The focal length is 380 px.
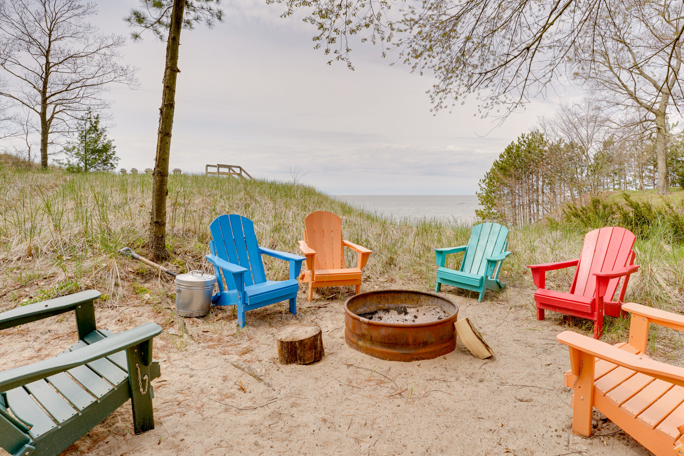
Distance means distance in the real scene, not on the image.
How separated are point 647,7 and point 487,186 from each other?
7.22 metres

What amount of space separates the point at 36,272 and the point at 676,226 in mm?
8100

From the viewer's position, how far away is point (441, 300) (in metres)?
3.33

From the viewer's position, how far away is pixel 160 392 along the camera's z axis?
2.49 metres

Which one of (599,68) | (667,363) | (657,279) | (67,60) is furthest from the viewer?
(67,60)

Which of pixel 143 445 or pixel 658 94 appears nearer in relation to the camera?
pixel 143 445

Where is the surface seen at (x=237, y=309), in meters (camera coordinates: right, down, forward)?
(-0.90, 0.72, 3.58)

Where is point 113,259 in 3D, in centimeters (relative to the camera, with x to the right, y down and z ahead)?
(-231, 31, 423)

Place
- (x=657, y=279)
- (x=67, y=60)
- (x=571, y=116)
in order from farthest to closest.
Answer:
(x=67, y=60), (x=571, y=116), (x=657, y=279)

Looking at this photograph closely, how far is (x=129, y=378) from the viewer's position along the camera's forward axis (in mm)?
1998

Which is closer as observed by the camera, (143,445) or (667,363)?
(143,445)

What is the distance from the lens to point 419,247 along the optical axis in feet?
19.7

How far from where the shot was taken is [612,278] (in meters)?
3.01

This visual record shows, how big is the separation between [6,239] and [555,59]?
7397 millimetres

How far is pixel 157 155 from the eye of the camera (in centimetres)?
438

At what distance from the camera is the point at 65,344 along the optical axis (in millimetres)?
3252

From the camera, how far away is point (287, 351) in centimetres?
282

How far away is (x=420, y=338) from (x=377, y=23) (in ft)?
10.9

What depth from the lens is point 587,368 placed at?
1762 millimetres

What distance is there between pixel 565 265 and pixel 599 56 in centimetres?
455

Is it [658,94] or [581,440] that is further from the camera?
[658,94]

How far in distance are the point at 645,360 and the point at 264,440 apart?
1.80 metres

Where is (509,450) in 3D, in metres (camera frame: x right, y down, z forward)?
(0.81, 1.06, 1.80)
